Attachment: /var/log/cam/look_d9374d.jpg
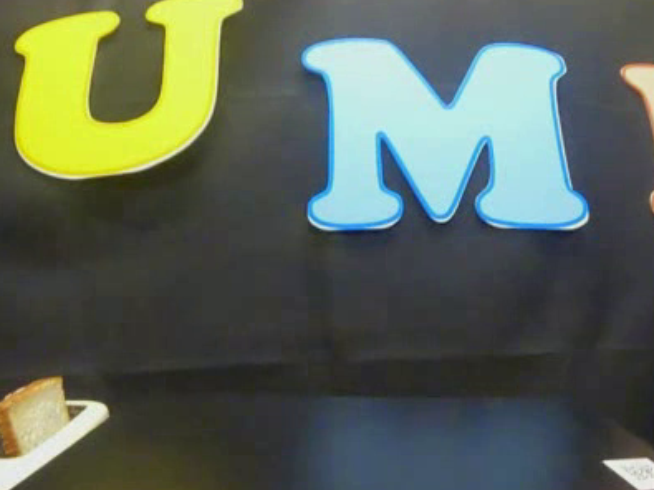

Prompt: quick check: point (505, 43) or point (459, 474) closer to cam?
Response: Point (459, 474)

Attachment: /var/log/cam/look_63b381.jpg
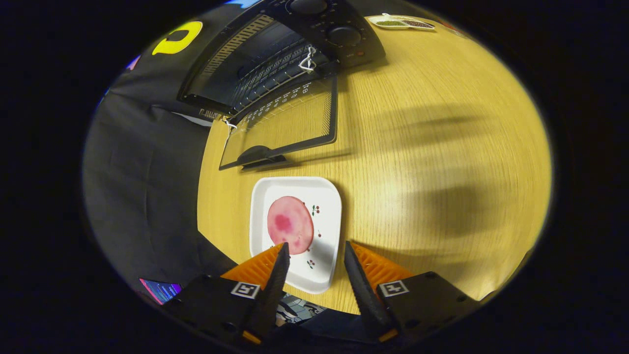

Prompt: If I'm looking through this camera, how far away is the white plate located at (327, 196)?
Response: 0.166 m

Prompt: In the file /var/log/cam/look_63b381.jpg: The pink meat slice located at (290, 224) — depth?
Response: 0.181 m

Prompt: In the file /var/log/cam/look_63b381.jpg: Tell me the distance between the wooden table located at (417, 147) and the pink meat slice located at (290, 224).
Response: 0.167 m

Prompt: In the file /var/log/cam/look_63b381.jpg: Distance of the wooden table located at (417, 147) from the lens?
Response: 0.119 m

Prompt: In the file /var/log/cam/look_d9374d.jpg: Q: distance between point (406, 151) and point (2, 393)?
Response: 0.582 m

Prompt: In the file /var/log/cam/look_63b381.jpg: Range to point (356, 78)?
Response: 0.164 m

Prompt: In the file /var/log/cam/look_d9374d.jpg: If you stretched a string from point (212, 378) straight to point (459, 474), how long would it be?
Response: 0.410 m

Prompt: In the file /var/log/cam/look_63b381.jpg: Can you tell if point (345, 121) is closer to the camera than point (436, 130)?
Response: No

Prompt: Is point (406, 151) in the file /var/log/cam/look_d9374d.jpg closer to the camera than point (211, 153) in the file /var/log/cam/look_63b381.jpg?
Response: No

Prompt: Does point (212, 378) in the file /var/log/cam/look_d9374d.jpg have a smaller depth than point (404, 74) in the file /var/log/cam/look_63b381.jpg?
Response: No

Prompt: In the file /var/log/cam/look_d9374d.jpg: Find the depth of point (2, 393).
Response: 0.541 m

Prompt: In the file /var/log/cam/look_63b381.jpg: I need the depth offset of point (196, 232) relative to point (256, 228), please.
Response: 0.323 m

